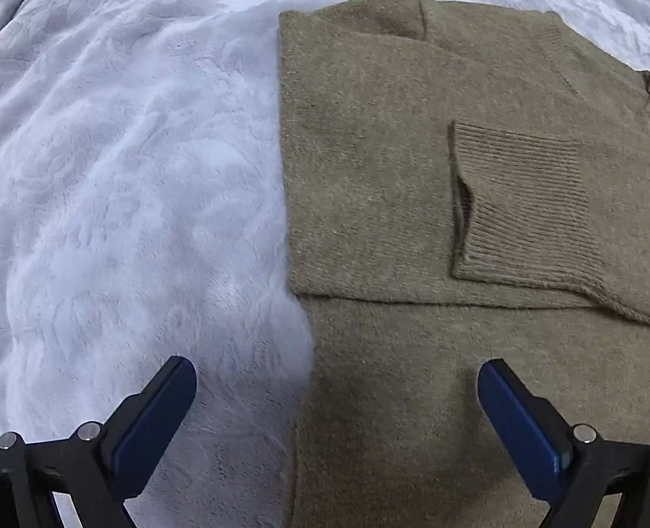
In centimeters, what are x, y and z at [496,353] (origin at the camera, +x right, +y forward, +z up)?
(7.9, 14.0, -4.2)

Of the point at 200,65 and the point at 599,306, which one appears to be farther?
the point at 200,65

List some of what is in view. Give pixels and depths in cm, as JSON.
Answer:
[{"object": "olive-brown knit sweater", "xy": [525, 228], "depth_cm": 14.8}, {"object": "pale lilac plush blanket", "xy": [101, 173], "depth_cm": 16.0}]

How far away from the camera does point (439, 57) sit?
0.568 feet

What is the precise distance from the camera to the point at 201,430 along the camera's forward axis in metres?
0.138

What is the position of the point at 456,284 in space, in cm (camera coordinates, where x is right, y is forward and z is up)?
(6.0, 14.6, -1.0)

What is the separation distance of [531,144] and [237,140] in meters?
0.164

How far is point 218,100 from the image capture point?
16.9 centimetres

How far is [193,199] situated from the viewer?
158 mm

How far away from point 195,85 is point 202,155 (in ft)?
0.171

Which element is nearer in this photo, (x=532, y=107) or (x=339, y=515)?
(x=339, y=515)

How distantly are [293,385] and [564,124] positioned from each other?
0.730ft

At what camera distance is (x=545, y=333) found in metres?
0.142

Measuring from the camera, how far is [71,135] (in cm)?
16.3

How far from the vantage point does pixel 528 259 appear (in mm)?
144

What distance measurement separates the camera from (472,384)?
136mm

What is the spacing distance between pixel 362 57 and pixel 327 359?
0.166 m
